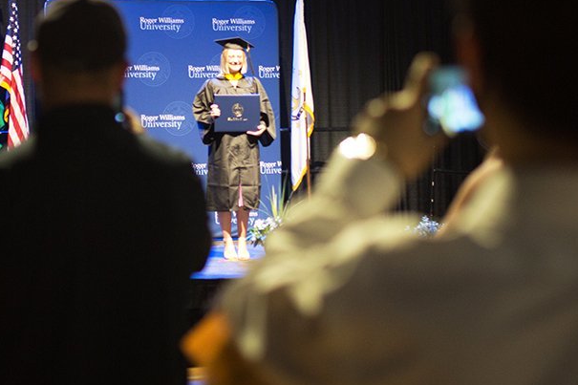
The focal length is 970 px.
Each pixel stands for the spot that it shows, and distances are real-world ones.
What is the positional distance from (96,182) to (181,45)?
825 cm

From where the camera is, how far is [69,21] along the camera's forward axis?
1.36 m

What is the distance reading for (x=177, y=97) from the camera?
9.42 metres

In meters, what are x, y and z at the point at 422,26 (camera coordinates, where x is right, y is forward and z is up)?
(1.47, 10.67, 1.83)

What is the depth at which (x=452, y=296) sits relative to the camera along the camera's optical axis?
0.54 metres

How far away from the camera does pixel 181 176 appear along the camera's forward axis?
4.60 feet

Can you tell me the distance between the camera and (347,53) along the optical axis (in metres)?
10.5

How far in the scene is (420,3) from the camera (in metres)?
10.6

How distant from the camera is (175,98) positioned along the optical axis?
30.9 ft

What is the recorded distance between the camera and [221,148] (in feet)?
25.6

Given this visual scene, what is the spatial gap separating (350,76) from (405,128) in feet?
32.8

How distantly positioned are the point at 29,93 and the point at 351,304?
9.38m

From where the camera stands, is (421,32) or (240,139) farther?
(421,32)

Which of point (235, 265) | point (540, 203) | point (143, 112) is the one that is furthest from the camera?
point (143, 112)

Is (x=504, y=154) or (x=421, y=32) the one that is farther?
(x=421, y=32)

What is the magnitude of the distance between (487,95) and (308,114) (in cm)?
872

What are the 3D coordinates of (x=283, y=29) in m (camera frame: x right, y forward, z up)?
(-0.06, 10.24, 1.73)

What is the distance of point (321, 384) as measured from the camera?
0.57m

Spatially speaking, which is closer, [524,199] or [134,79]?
[524,199]

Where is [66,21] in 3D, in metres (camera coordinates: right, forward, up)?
(-0.31, 1.36, 0.24)

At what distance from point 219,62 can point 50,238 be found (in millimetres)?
8395

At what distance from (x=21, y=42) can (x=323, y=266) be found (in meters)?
9.41

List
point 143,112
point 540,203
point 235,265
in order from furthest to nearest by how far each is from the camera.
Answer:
1. point 143,112
2. point 235,265
3. point 540,203
